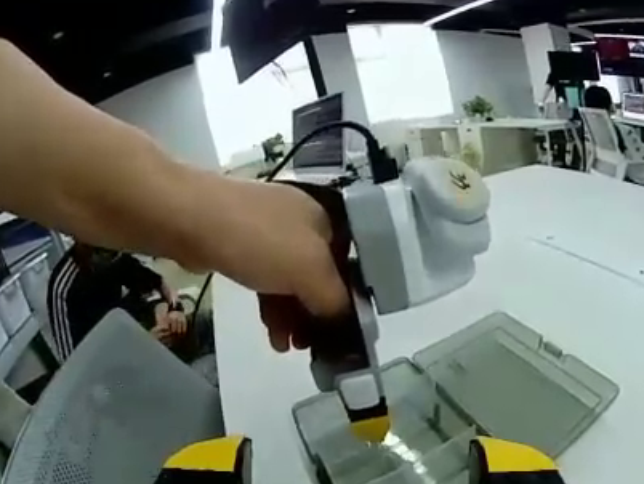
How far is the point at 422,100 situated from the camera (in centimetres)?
465.0

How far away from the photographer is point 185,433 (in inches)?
11.59

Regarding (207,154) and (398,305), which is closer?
(398,305)

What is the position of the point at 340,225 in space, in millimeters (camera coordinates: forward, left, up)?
(183, -10, 9)

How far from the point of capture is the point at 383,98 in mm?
4547

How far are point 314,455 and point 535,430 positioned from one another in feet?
0.56

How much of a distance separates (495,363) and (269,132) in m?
4.17

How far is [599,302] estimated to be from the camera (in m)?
0.33

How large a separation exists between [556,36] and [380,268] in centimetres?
633.0

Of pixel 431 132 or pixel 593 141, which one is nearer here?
pixel 593 141

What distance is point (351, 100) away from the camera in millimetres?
4435

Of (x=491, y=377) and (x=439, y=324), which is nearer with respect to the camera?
(x=491, y=377)

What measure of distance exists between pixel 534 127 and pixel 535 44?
2742mm

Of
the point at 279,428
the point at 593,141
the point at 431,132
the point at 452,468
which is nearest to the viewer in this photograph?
the point at 452,468

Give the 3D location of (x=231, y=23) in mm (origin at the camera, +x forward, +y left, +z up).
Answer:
(1009, 337, 802)

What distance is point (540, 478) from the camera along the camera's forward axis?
6.0 cm

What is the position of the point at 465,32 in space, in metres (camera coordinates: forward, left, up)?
(4.452, -2.221, 3.565)

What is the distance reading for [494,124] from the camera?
138.32 inches

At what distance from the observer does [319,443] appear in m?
0.27

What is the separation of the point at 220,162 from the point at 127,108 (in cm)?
157.6

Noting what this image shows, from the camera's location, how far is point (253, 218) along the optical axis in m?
0.16

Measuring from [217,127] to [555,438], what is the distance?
4.38 metres

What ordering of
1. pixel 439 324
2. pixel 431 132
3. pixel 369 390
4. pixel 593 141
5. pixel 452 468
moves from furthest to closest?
pixel 431 132
pixel 593 141
pixel 439 324
pixel 452 468
pixel 369 390
